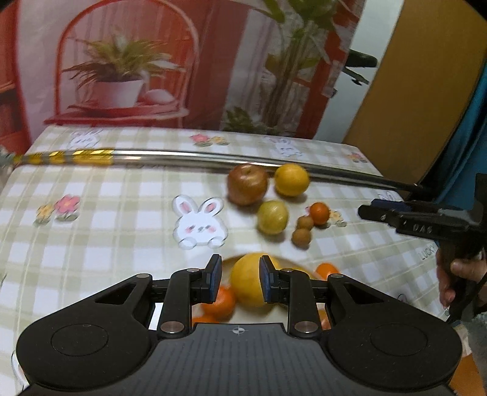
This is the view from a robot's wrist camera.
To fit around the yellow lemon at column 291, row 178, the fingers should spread 0.060 meters.
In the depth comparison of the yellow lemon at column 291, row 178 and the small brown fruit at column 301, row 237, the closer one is the small brown fruit.
